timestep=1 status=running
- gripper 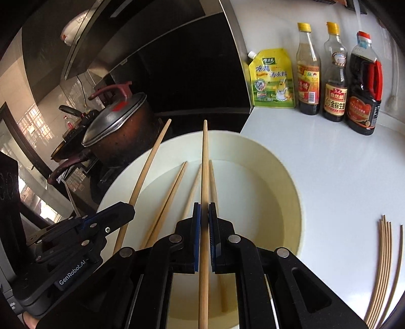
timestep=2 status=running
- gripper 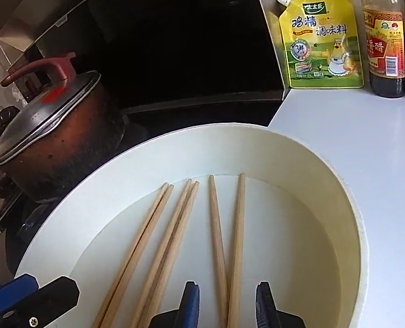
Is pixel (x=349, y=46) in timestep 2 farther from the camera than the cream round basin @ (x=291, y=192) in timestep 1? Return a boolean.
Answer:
True
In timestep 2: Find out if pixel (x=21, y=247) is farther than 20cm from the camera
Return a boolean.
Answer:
True
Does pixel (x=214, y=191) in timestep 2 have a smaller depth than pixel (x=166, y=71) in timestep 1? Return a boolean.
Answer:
True
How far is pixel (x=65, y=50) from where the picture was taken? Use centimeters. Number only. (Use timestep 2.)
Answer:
63.0
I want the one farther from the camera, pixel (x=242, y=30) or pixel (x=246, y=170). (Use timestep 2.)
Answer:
pixel (x=242, y=30)
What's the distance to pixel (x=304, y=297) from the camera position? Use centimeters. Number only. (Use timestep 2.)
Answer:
16.9
